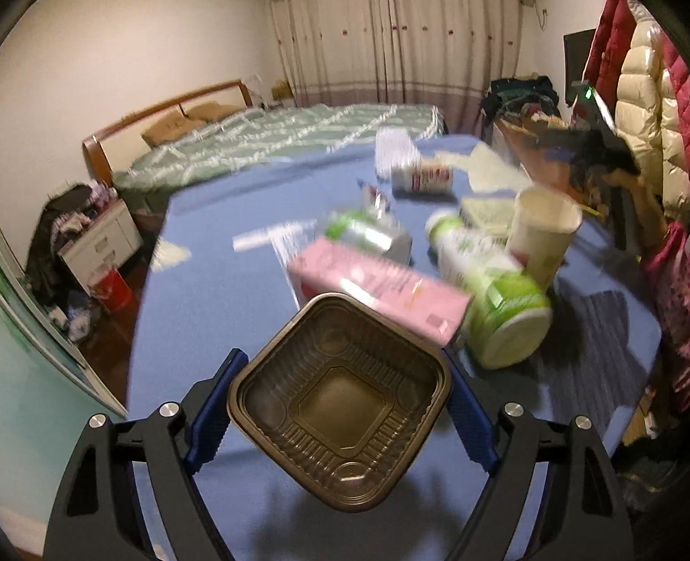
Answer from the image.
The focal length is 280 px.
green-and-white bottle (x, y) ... (492,293)
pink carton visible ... yes
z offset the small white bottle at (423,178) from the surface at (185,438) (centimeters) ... 27.8
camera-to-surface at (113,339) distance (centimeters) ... 115.1
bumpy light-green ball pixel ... not in this picture
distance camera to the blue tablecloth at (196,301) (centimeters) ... 24.1
